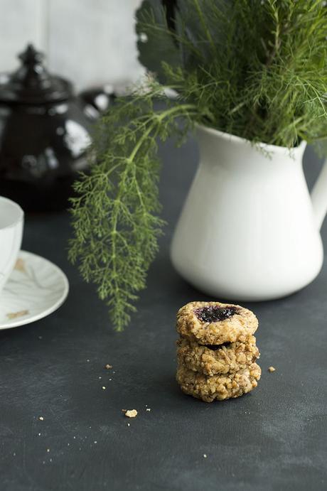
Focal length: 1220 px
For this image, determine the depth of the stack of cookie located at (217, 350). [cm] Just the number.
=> 74
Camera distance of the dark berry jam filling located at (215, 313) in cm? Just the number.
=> 75
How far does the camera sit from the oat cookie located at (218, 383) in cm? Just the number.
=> 74
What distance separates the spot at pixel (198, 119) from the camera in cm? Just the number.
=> 84
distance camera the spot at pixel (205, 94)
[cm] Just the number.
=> 81
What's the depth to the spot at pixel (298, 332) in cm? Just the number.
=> 84
